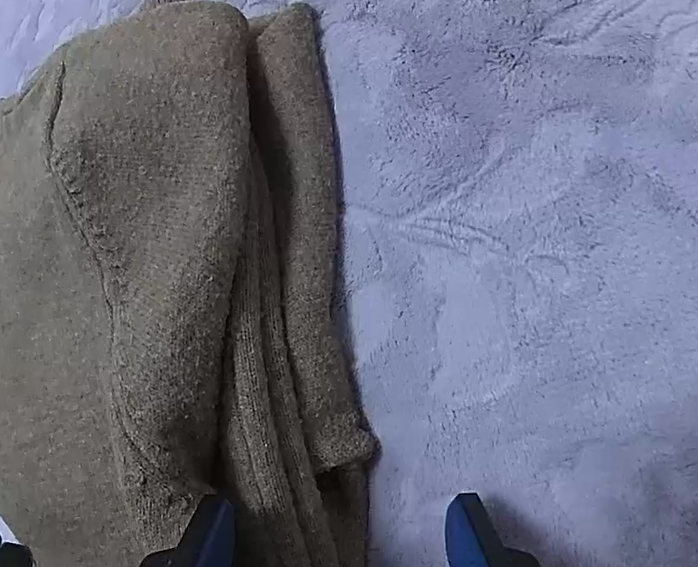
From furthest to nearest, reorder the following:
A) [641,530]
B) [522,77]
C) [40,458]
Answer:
1. [40,458]
2. [522,77]
3. [641,530]

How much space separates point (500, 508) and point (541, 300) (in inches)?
2.08

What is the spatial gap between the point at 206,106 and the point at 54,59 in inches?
3.82

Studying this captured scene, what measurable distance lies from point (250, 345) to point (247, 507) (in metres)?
0.041

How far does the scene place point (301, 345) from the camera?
0.136 meters

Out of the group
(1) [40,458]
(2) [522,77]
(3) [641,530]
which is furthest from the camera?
(1) [40,458]

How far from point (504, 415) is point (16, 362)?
6.93 inches

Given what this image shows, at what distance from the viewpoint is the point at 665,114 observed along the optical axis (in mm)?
103

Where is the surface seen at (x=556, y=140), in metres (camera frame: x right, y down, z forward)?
(0.051, -0.037, 0.117)

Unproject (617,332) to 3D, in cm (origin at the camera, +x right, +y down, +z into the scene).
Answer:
(6.2, 0.9, 10.7)

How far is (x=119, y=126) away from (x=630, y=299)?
0.489 feet

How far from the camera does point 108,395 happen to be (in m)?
0.128

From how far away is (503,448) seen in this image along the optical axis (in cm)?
11.8

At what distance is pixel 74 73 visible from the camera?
160 mm

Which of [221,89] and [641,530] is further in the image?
[221,89]

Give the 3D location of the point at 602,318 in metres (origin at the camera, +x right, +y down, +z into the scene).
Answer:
(0.058, 0.006, 0.109)

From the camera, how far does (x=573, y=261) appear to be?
0.372 feet

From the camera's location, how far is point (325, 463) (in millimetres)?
132

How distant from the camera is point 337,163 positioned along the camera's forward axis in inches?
5.86

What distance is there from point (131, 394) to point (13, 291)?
10.1 centimetres

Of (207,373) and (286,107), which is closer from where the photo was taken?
(207,373)

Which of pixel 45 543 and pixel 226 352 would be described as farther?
pixel 45 543

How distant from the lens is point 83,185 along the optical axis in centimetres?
14.6
